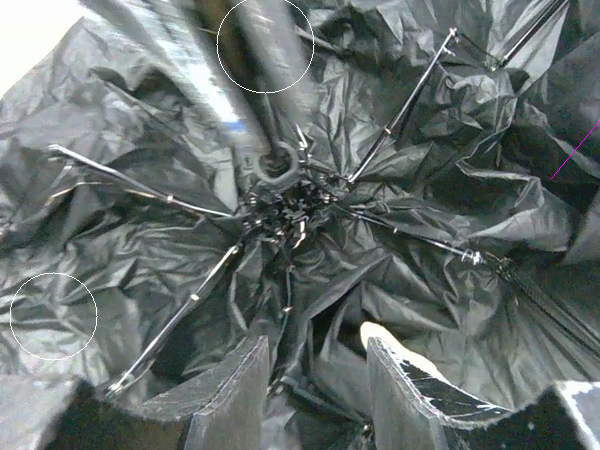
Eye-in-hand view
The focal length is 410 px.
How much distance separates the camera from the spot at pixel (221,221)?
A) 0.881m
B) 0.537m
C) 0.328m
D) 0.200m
C) 0.328m
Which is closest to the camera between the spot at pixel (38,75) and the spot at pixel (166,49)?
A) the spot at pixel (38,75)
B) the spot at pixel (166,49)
B) the spot at pixel (166,49)
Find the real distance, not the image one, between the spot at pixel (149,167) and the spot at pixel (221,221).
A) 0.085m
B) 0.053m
A) 0.085m
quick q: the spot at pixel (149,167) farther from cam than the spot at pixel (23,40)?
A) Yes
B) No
B) No
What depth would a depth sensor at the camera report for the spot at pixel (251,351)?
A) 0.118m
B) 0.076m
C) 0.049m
A) 0.118m
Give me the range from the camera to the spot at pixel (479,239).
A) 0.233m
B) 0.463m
A) 0.233m
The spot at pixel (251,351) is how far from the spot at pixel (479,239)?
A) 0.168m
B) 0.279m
A) 0.168m
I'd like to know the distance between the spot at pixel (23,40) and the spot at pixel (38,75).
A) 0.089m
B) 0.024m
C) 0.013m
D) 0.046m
D) 0.046m
